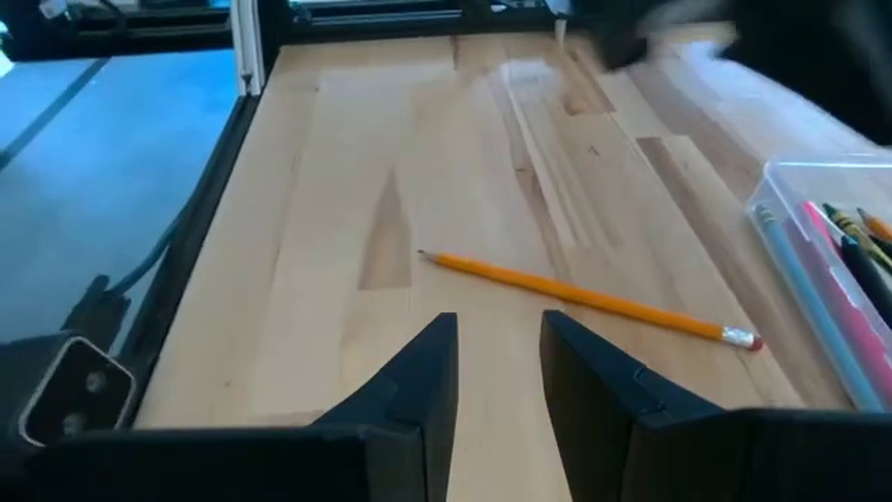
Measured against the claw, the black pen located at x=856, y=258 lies right.
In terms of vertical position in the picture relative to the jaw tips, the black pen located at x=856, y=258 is further up.
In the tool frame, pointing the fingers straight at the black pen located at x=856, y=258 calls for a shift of 8.8 inches right and 1.5 inches down.
